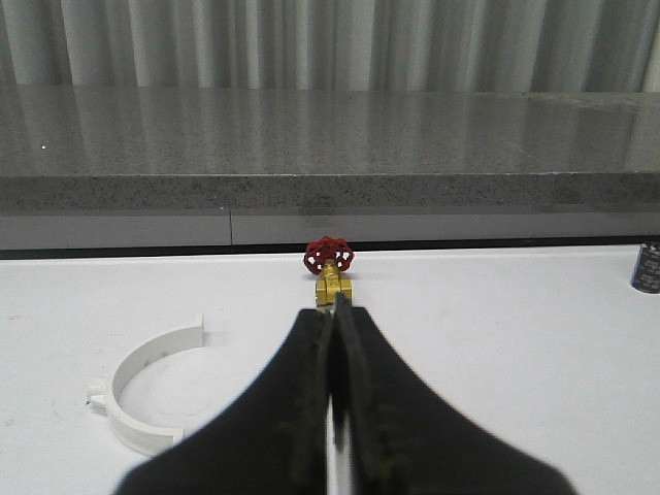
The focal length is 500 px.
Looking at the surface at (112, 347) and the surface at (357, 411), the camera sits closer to the surface at (357, 411).
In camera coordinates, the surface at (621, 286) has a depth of 517 millimetres.
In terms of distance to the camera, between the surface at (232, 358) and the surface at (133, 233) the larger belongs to the surface at (133, 233).
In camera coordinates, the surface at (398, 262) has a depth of 567 millimetres.
